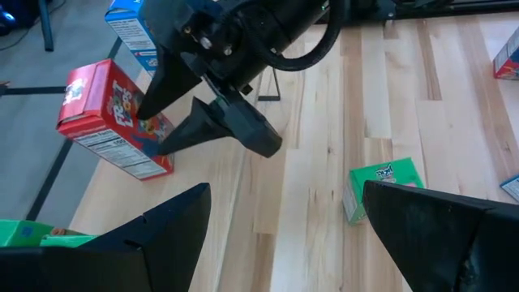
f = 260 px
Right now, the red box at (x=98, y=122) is 18.9 cm from the gripper tips.
